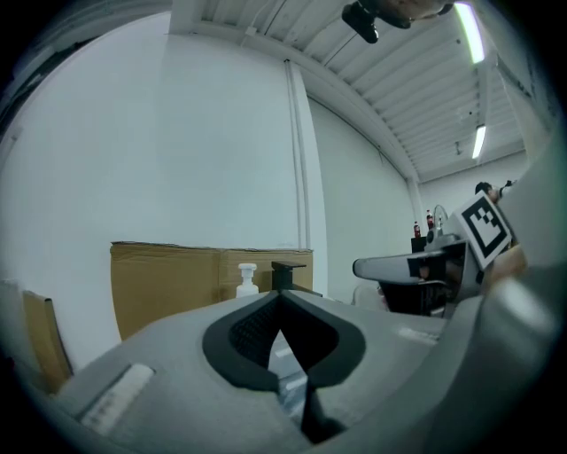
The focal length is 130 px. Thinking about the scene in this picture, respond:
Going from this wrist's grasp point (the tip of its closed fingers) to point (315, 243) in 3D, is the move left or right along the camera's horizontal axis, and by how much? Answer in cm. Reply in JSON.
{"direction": "right", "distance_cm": 12.0}

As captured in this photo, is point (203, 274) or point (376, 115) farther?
point (376, 115)

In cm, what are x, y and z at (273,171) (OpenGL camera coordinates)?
(-3.5, 21.4, -50.1)

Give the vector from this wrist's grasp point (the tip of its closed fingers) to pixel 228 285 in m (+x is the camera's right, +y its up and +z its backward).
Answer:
(-0.150, -0.104, -0.211)

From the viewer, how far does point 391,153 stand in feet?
6.43

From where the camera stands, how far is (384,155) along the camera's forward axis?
195.1 centimetres

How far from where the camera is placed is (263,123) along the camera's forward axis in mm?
524

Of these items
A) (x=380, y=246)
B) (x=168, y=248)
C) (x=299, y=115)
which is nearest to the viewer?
(x=168, y=248)

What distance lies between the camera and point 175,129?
1.102 feet

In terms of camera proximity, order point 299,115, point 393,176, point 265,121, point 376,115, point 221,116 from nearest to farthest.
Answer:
point 221,116 → point 265,121 → point 299,115 → point 376,115 → point 393,176

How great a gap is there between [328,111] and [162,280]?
77.01 inches

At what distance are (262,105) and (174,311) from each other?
2.961ft

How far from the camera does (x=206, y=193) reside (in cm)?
36.9

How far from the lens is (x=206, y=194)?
36.9cm

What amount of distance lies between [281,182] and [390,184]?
7.257 feet

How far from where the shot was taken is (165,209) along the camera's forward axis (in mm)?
303

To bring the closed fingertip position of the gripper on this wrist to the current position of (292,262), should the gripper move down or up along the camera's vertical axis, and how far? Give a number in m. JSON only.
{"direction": "down", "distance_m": 0.038}

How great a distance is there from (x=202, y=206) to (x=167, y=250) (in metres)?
0.16

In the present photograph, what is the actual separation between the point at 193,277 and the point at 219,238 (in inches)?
5.04

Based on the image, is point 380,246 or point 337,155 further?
point 380,246

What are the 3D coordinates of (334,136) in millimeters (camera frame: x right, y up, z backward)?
(528, 913, -1157)

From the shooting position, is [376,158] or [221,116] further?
[376,158]

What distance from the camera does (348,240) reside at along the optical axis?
974 millimetres

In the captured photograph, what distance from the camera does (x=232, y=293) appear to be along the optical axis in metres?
0.32

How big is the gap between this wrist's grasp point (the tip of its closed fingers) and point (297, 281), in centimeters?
33.7

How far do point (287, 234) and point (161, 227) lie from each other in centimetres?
39.6

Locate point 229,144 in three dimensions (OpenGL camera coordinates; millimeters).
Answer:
(-192, 299, -430)
